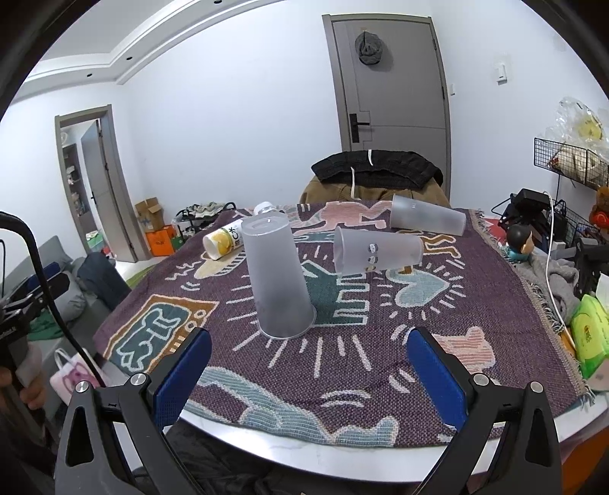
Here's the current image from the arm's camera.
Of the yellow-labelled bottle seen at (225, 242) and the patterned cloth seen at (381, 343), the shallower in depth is the patterned cloth.
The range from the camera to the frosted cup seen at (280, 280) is 10.8 inches.
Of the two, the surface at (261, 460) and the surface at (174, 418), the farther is the surface at (261, 460).
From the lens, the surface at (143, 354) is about 11.2 inches away.
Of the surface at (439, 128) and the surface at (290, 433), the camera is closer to the surface at (290, 433).
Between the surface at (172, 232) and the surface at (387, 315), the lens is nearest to the surface at (387, 315).
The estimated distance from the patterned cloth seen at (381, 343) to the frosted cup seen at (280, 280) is 5.8 inches.
